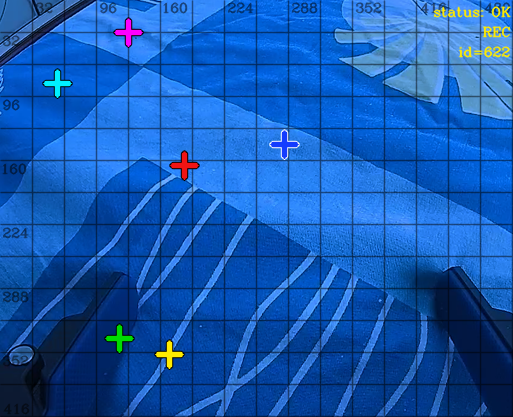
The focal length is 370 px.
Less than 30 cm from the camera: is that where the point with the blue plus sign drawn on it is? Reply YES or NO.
YES
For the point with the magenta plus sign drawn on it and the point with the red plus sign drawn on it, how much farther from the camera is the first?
~5.6 cm
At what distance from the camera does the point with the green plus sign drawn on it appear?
~9.5 cm
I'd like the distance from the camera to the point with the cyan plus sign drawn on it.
~16.8 cm
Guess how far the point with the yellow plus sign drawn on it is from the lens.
~9.9 cm
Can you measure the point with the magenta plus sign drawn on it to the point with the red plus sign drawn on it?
~11.2 cm
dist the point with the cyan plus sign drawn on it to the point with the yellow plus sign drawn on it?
~15.0 cm
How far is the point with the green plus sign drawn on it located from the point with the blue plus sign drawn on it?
~8.6 cm
